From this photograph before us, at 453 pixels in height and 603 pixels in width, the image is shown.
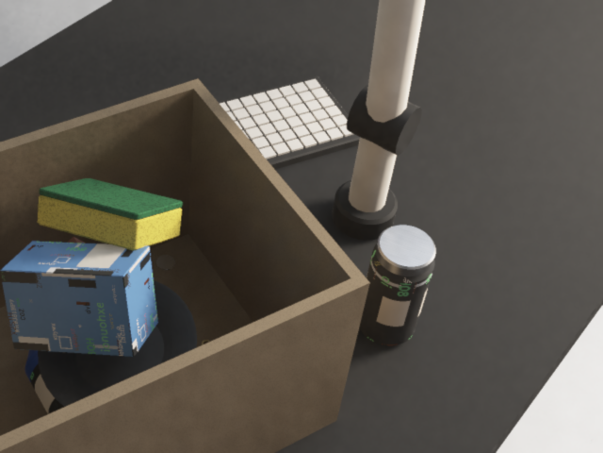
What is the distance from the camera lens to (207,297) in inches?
44.77

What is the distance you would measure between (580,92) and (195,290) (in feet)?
2.128

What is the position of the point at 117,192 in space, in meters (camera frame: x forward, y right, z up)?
(0.965, -0.171, 0.032)

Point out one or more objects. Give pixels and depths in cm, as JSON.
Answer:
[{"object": "sponge", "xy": [109, 213], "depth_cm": 91.3}]

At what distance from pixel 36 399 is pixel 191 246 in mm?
255

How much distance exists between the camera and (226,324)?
1.116 metres

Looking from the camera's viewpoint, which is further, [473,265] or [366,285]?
[473,265]

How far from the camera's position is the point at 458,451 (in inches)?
41.06

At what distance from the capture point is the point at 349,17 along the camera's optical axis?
1.516 metres

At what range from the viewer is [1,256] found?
41.18 inches

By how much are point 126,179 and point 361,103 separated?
260mm

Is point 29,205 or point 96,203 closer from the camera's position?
point 96,203

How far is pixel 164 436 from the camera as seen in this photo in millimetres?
871

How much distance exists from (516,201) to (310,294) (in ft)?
1.386

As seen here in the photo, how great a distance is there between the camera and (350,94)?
4.588 feet

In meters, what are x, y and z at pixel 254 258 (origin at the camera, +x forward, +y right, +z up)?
(1.056, -0.047, -0.032)

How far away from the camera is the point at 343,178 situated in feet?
4.228

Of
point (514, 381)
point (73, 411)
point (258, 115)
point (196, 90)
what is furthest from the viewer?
point (258, 115)
